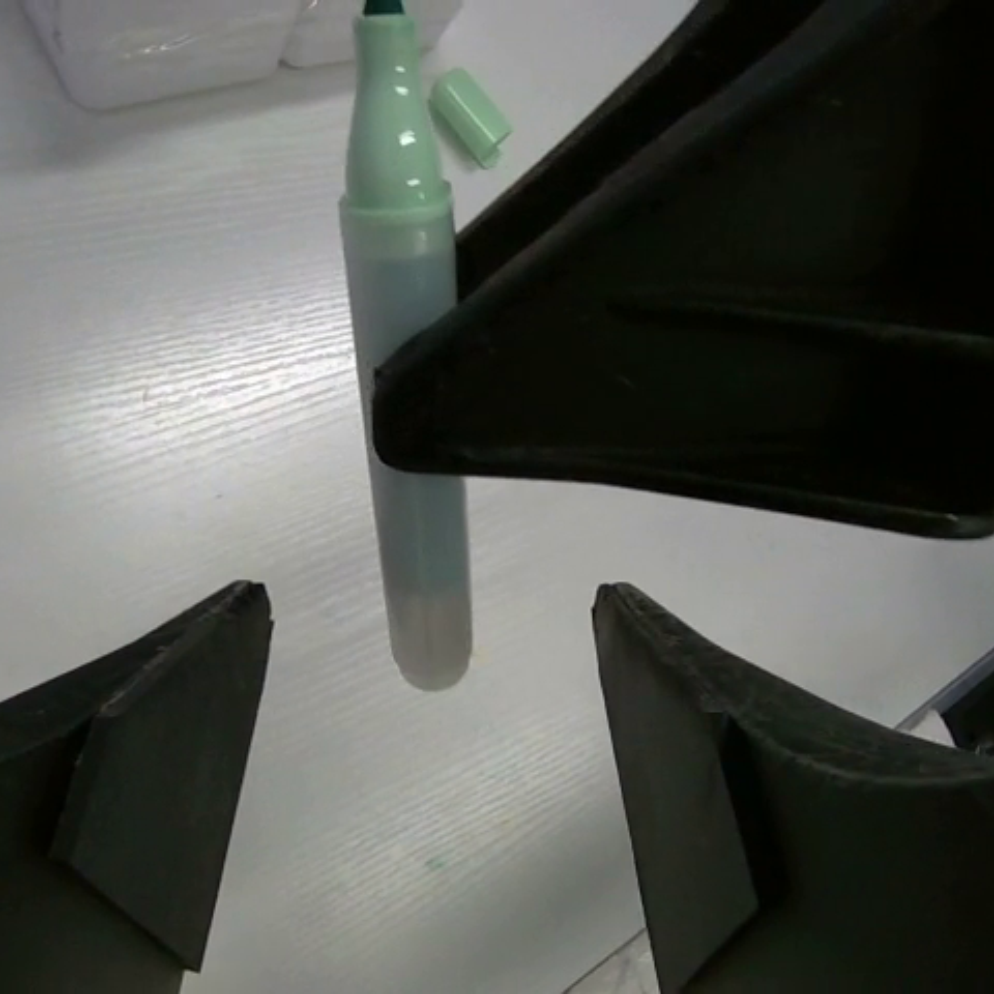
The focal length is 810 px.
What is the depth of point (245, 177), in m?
0.343
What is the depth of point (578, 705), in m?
0.362
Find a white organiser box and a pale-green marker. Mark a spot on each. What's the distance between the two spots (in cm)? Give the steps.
White organiser box: at (121, 52), depth: about 29.3 cm
Pale-green marker: at (398, 222), depth: about 9.6 cm
Difference in the image plane: about 17.7 cm
Depth difference = 29.3 - 9.6 = 19.7 cm
Total distance = sqrt(difference in the image plane^2 + depth difference^2) = sqrt(17.7^2 + 19.7^2) = 26.5 cm
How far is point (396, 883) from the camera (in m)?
0.313
